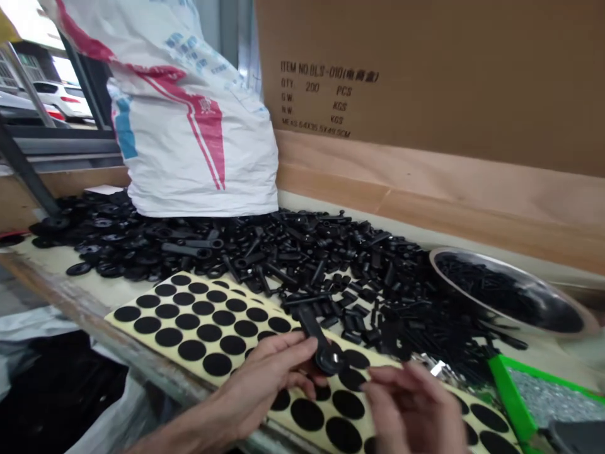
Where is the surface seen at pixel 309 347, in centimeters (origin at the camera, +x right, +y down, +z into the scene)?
(0.7, 18.2, 22.7)

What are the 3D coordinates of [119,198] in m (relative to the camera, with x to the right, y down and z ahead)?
(-0.470, -0.098, 0.470)

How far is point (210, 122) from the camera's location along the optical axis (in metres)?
0.391

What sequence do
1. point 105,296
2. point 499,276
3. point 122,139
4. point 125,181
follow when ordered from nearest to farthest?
point 105,296, point 122,139, point 125,181, point 499,276

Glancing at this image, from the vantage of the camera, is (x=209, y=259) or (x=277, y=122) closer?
(x=209, y=259)

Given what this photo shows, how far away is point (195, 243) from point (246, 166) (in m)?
0.261

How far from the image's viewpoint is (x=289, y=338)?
0.245 metres

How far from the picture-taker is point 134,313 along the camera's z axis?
287mm

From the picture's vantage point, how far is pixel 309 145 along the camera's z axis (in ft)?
1.854

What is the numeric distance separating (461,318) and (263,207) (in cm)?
54.5

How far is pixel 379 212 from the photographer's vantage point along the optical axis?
0.611 m

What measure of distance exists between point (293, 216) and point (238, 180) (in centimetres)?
20.7

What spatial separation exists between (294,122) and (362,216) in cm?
41.3

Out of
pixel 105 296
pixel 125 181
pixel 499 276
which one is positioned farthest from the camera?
pixel 499 276

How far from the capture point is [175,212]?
43.5 centimetres

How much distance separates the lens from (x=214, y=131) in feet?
1.307

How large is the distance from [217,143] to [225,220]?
0.260 m

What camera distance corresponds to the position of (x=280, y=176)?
672 millimetres

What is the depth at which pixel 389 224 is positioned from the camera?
626mm

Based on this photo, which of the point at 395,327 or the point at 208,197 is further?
the point at 208,197

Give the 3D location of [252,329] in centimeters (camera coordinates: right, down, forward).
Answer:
(-8.1, 21.6, 30.9)

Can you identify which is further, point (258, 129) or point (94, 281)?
point (258, 129)

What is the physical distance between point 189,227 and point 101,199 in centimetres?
25.7
